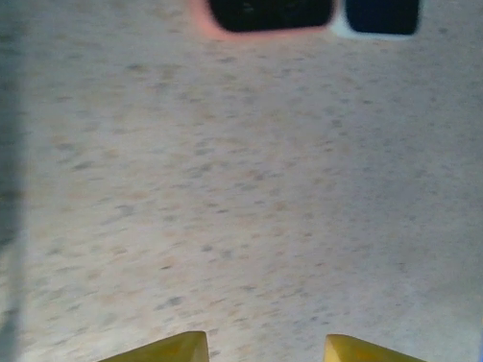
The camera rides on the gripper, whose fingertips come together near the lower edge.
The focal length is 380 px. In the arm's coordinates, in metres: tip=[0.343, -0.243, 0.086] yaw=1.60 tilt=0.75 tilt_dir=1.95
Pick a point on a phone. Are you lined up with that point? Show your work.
Phone: pixel (233, 12)
Spot straight below the gripper: (142, 270)
Error right in the picture: about 0.039 m
Error up in the picture: about 0.097 m
Picture right, in the arm's axes = (cos(yaw), sin(yaw)) = (cos(1.60), sin(1.60)) = (-0.029, 1.000)
Picture up, in the arm's axes = (-sin(yaw), cos(yaw)) = (-1.000, -0.029)
Move = error right * picture right + error up * picture up = 0.039 * (-0.029, 1.000) + 0.097 * (-1.000, -0.029) = (-0.098, 0.036) m
New position = tip + move = (0.343, -0.243) + (-0.098, 0.036) = (0.245, -0.207) m
Length of the move = sqrt((-0.098)^2 + 0.036^2) = 0.104 m
Lined up (within 0.02 m)? 0.104 >= 0.02, so no
